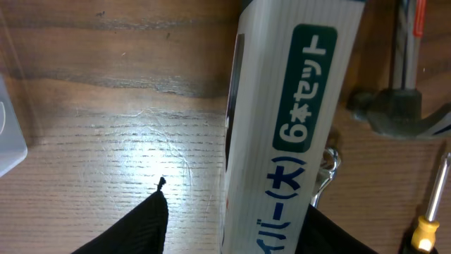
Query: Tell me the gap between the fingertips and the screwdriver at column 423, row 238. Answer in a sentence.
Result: The Euclidean distance from the gripper fingertips to the screwdriver at column 423, row 238 is 6.1 in.
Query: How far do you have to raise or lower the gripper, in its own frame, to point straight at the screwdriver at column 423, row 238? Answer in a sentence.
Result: The gripper's vertical error to the screwdriver at column 423, row 238, expressed in its own frame, is 2.5 in down.
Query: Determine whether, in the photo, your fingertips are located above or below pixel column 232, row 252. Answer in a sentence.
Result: The fingertips appear above pixel column 232, row 252 in the photo.
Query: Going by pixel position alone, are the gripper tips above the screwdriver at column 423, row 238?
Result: Yes.
